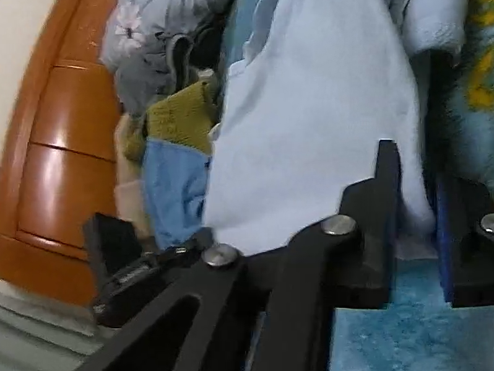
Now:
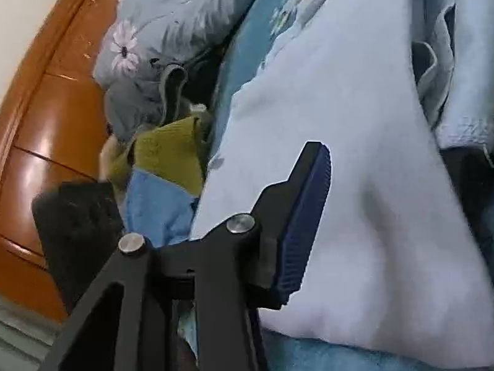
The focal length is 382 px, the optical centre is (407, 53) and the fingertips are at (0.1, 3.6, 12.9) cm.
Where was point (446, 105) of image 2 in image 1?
[414, 16]
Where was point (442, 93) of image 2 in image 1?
[411, 8]
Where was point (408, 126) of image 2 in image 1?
[384, 50]
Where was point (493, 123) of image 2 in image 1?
[460, 25]
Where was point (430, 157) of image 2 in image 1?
[402, 70]
